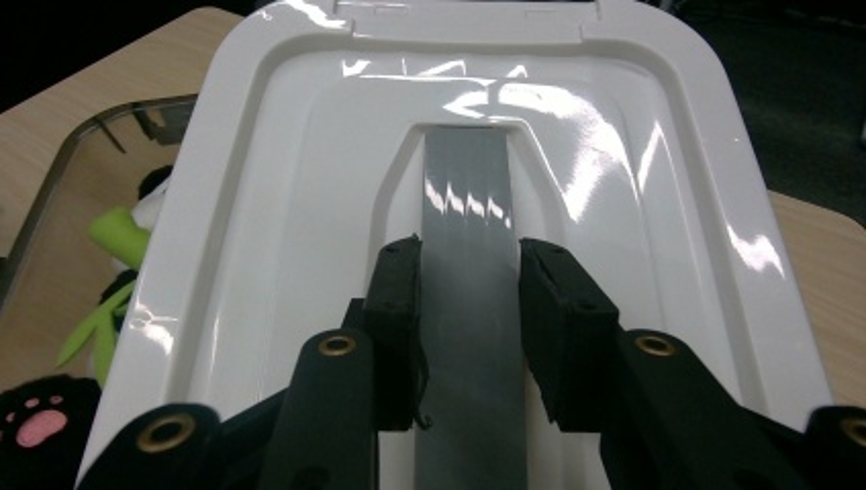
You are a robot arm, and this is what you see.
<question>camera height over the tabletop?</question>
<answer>approximately 29.1 centimetres</answer>
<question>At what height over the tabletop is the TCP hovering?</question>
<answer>approximately 19.6 centimetres</answer>
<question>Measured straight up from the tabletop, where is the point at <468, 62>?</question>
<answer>approximately 19.0 centimetres</answer>
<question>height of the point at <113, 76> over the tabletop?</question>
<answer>approximately 0.0 centimetres</answer>
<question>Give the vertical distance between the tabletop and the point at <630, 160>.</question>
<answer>approximately 17.7 centimetres</answer>
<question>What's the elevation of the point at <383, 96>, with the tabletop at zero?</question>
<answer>approximately 18.6 centimetres</answer>
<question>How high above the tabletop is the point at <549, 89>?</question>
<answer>approximately 18.6 centimetres</answer>
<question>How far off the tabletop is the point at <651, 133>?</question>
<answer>approximately 18.0 centimetres</answer>
